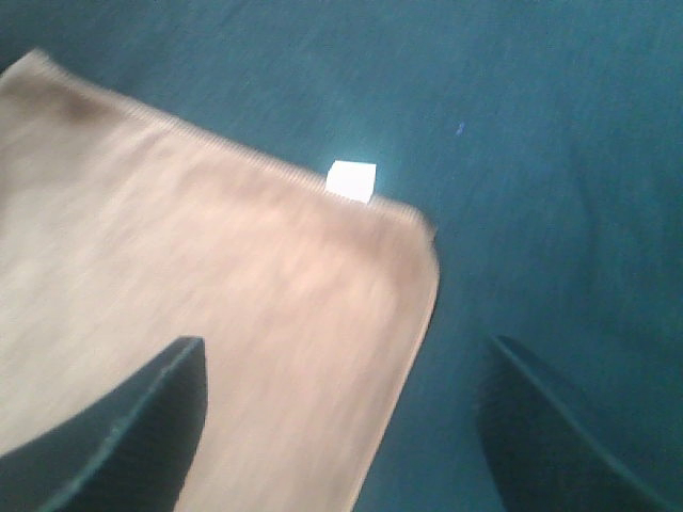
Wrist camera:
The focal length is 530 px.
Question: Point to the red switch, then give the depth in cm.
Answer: Not visible

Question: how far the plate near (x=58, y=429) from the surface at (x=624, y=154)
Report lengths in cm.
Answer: Plate not found

